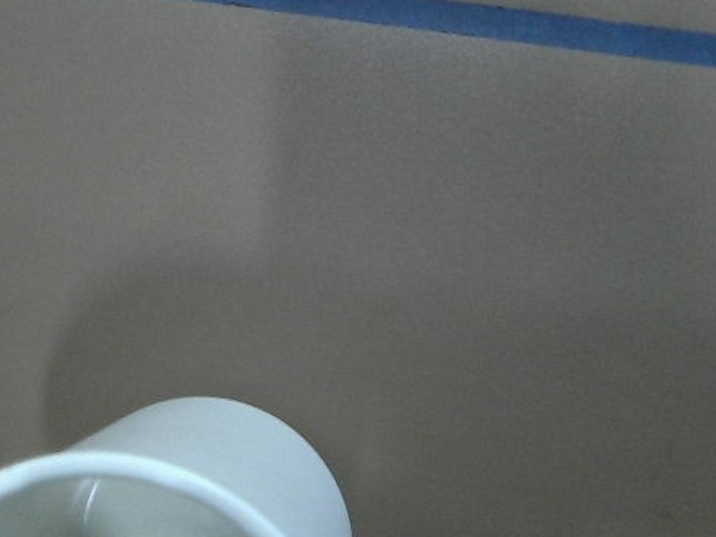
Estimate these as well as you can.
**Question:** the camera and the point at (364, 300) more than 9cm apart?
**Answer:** Yes

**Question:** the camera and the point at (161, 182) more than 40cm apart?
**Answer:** No

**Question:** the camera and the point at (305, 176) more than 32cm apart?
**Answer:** No

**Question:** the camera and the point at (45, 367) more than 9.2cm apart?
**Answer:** Yes

